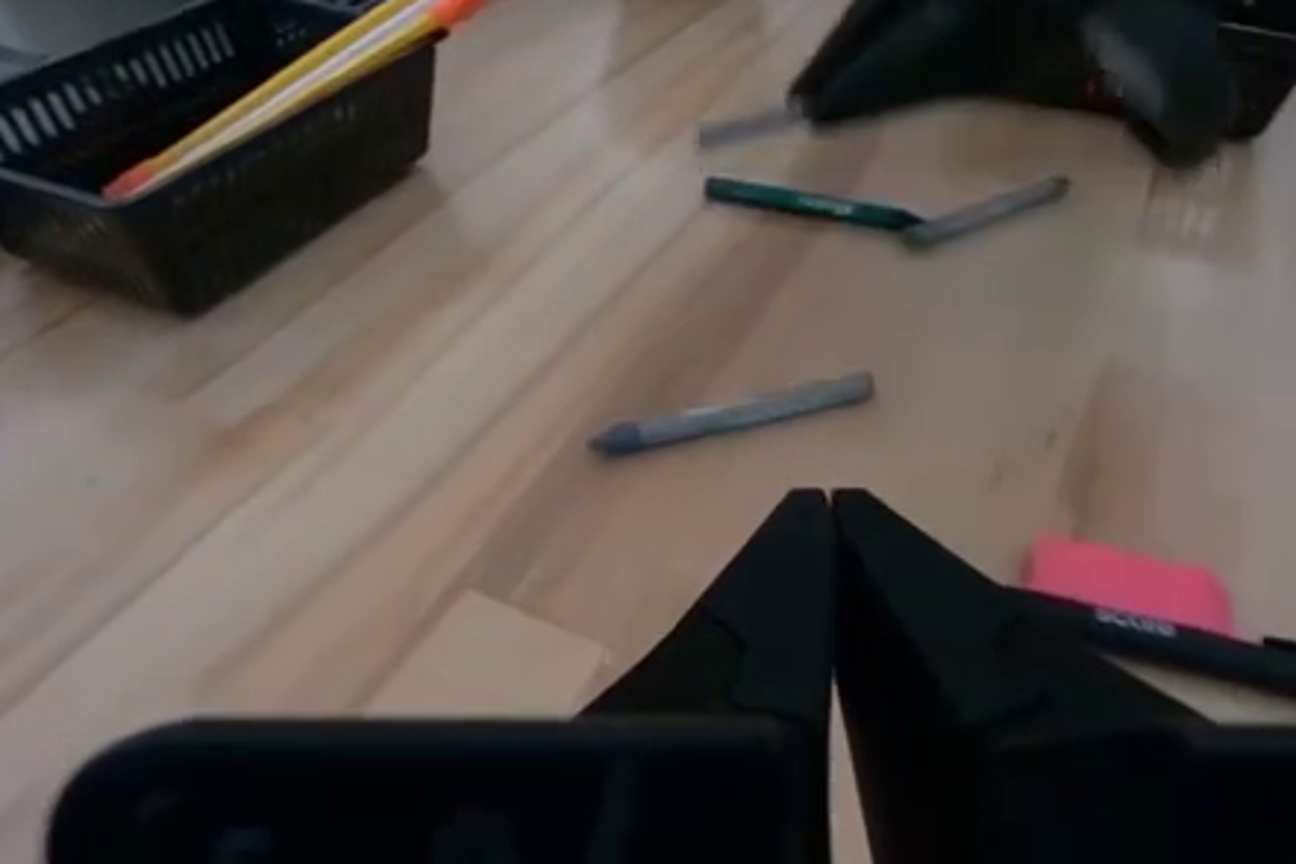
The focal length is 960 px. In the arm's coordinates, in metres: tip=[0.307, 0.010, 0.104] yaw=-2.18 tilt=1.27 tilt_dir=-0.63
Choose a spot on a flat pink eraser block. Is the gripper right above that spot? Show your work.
Flat pink eraser block: pixel (1127, 583)
Where the gripper would land: below the image
Gap right in the image ≈ 0.090 m
Gap up in the image ≈ 0.082 m
Image right, in the arm's axes = (cos(yaw), sin(yaw)) = (cos(-2.18), sin(-2.18)) = (-0.572, -0.820)
Image up, in the arm's axes = (-sin(yaw), cos(yaw)) = (0.820, -0.572)
Move = gap right * image right + gap up * image up = 0.090 * (-0.572, -0.820) + 0.082 * (0.820, -0.572) = (0.016, -0.121) m
Target = tip + move = (0.307, 0.010) + (0.016, -0.121) = (0.323, -0.111) m
Length of the move = sqrt(0.016^2 + (-0.121)^2) = 0.122 m
Lined up (within 0.02 m)? 0.122 >= 0.02, so no
